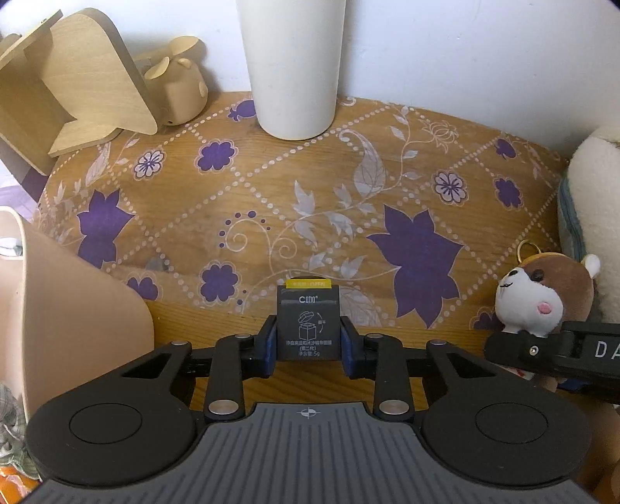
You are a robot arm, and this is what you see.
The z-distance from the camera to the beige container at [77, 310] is 3.2 in.
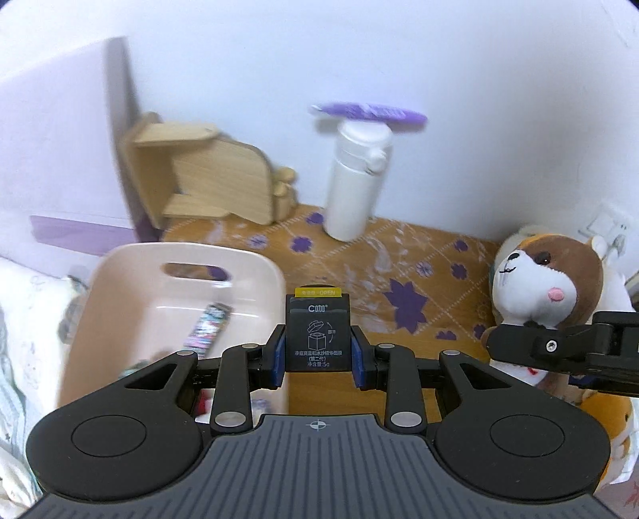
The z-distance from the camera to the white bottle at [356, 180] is 13.3 in.
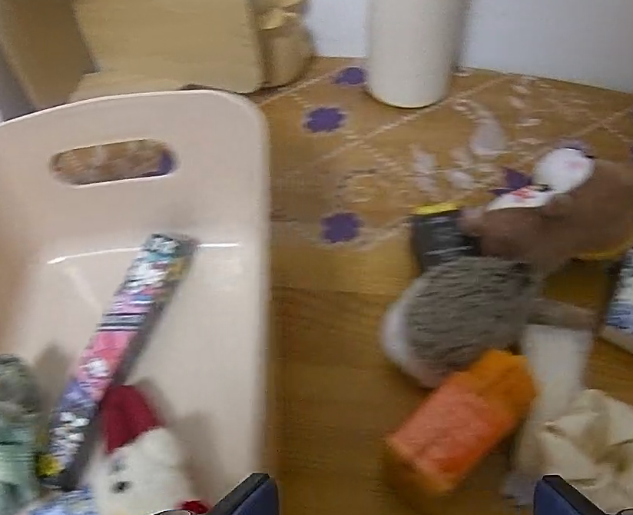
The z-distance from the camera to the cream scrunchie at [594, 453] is 9.0 in.
